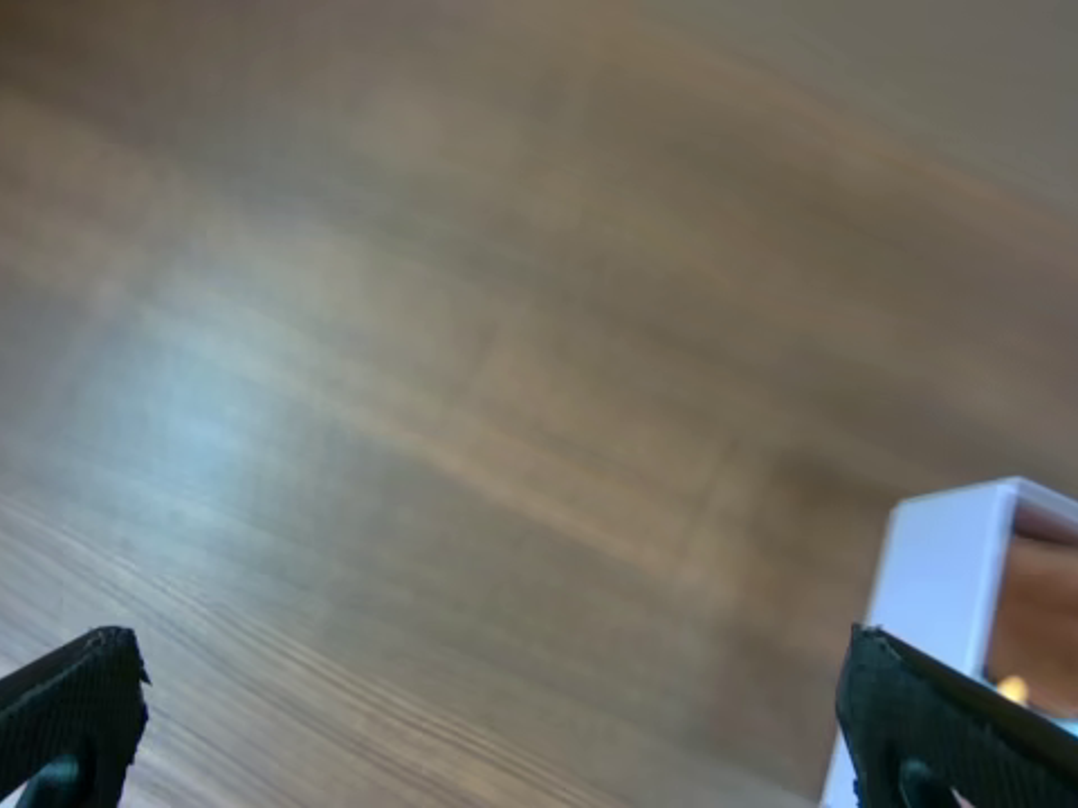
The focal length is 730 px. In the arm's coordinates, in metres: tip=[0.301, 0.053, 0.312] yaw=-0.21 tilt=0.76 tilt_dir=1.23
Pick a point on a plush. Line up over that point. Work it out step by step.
Plush: pixel (1074, 640)
Spot straight below the gripper: (418, 634)
Offset right in the picture: about 0.337 m
Offset up in the picture: about -0.002 m
Picture right, in the arm's axes = (cos(yaw), sin(yaw)) = (cos(-0.21), sin(-0.21)) = (0.978, -0.208)
Picture up, in the arm's axes = (-sin(yaw), cos(yaw)) = (0.208, 0.978)
Move = offset right * picture right + offset up * picture up = 0.337 * (0.978, -0.208) + (-0.002) * (0.208, 0.978) = (0.329, -0.072) m
Goal = tip + move = (0.301, 0.053) + (0.329, -0.072) = (0.630, -0.019) m
Length of the move = sqrt(0.329^2 + (-0.072)^2) = 0.337 m
Lined up to begin with (within 0.02 m)? 0.337 >= 0.02, so no
